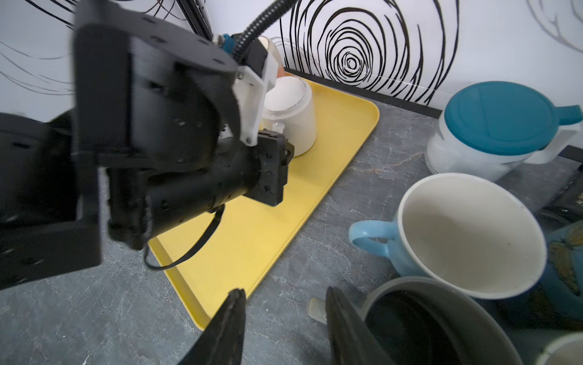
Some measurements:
Which one is less deep in the scene, the teal lid @ (502, 117) or point (356, 329)? Answer: point (356, 329)
Is it the case that point (356, 338) is closer to the camera than point (383, 150)? Answer: yes
Please determine how far apart point (140, 353) and the teal lid @ (502, 117) are. (Unit: centimeters) Just the number. Answer: 47.2
